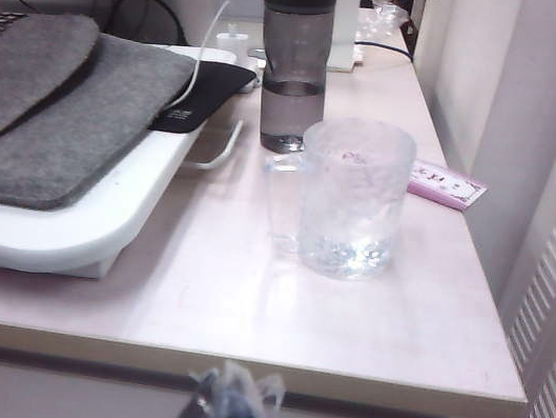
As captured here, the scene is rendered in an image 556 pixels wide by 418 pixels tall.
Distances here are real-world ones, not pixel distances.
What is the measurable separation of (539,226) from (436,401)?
11.28 inches

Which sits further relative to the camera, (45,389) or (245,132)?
(245,132)

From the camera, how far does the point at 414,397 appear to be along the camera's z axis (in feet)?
0.958

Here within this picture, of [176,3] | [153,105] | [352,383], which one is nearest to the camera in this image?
[352,383]

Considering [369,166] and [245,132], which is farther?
[245,132]

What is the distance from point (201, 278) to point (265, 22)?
26.9cm

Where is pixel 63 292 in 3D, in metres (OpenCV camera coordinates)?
(-0.152, 0.059, 0.338)

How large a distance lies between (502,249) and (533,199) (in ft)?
0.233

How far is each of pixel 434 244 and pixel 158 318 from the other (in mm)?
227

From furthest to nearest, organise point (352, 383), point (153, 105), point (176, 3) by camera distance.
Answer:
point (176, 3), point (153, 105), point (352, 383)

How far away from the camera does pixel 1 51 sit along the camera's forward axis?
485mm

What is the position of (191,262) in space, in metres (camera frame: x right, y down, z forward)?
(-0.067, 0.042, 0.370)

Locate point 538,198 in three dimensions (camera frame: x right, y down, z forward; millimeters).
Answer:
(277, -11, 519)

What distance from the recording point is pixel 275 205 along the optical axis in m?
0.441

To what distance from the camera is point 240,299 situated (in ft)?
1.110

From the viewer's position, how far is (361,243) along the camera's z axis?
1.123 feet

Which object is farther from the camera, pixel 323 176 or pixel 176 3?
pixel 176 3

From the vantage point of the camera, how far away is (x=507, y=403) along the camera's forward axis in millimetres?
283

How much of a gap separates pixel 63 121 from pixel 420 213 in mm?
324

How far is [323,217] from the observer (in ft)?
1.102

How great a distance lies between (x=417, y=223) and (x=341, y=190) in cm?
13.6

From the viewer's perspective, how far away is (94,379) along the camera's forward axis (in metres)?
0.346

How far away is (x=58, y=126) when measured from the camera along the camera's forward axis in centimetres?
39.5
